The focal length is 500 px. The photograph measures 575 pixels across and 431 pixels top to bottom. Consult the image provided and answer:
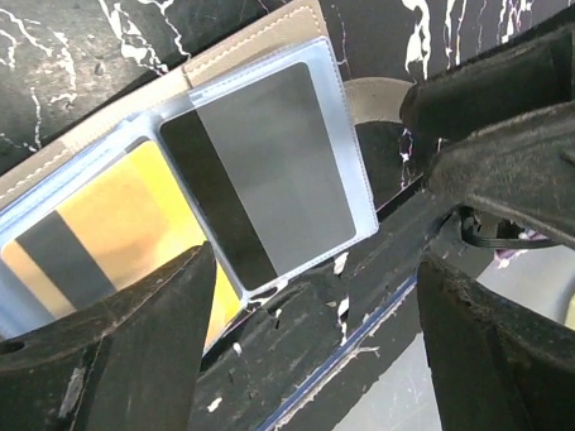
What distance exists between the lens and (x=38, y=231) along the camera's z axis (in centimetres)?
13.9

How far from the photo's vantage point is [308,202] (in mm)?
198

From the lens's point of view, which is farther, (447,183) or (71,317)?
(447,183)

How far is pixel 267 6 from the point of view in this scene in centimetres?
18.3

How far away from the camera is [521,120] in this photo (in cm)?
12.2

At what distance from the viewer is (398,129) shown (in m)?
0.265

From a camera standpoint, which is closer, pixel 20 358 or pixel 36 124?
pixel 20 358

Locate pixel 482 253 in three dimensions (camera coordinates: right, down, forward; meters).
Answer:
(0.160, 0.031, 0.400)

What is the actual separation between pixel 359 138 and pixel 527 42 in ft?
0.357

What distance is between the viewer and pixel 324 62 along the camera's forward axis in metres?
0.168

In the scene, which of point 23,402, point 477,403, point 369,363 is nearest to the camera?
point 23,402

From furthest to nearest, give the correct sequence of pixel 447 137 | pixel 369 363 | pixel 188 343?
pixel 369 363, pixel 447 137, pixel 188 343

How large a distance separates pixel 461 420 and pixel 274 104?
11.3cm

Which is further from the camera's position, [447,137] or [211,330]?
[211,330]

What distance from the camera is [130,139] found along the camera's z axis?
14.9 centimetres

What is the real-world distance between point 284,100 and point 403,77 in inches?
4.30

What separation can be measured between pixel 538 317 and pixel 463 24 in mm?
232

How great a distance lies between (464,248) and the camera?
37.3 cm

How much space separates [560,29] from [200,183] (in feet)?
0.408

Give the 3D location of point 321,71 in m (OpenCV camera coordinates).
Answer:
(0.012, -0.050, 0.169)

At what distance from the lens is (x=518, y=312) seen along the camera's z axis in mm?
94

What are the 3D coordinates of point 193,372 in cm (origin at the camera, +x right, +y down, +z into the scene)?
(-2.4, 4.1, 13.3)
